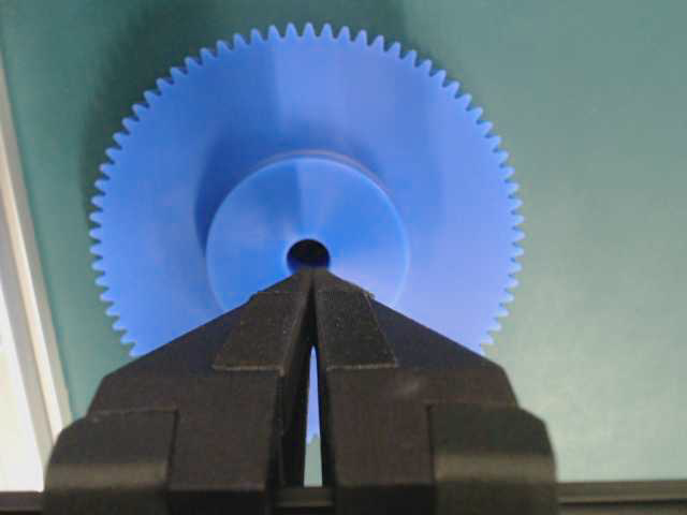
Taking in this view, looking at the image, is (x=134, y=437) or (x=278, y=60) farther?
(x=278, y=60)

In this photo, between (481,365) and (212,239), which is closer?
(481,365)

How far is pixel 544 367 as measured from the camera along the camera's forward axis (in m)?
0.226

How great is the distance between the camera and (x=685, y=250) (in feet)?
0.713

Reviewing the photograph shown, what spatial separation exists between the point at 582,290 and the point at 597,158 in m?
0.043

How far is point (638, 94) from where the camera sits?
20.3 centimetres

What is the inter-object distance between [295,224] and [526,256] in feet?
0.250

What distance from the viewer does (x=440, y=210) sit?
198 mm

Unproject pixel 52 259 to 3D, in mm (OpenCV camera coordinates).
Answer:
(-86, 2, 211)

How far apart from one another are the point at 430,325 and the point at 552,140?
0.220 ft

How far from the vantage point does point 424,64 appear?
0.620 feet

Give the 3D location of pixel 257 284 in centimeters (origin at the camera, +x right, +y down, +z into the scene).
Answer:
(-2.1, 0.9, 19.4)

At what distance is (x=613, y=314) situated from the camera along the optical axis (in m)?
0.222

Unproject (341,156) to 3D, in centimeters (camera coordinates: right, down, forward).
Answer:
(0.3, -2.7, 19.1)

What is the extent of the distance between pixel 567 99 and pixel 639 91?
0.022 metres

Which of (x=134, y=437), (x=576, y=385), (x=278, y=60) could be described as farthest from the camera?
(x=576, y=385)

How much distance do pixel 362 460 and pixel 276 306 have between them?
49 mm

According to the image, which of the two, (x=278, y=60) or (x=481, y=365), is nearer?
(x=481, y=365)

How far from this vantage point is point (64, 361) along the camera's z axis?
0.220 metres

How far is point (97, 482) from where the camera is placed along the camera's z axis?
7.5 centimetres

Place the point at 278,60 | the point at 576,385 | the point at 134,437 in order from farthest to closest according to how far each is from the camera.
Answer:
the point at 576,385
the point at 278,60
the point at 134,437

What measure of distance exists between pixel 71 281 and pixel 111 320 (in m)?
0.017

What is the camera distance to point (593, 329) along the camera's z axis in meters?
0.223
